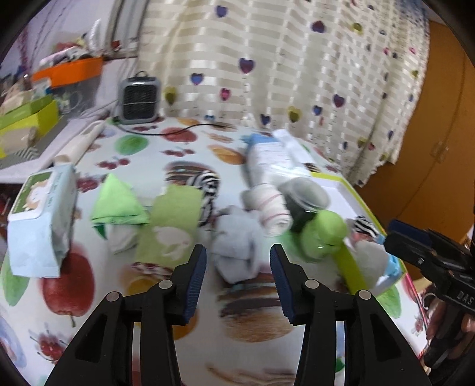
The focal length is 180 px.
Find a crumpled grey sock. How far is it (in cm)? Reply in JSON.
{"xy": [238, 252], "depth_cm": 17.9}
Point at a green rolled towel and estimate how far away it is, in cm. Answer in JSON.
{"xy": [169, 225], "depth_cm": 17.8}
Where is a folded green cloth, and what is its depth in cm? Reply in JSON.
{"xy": [117, 205], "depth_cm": 18.6}
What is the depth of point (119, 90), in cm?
33.5
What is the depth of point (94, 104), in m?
0.490
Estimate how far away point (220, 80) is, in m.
0.539
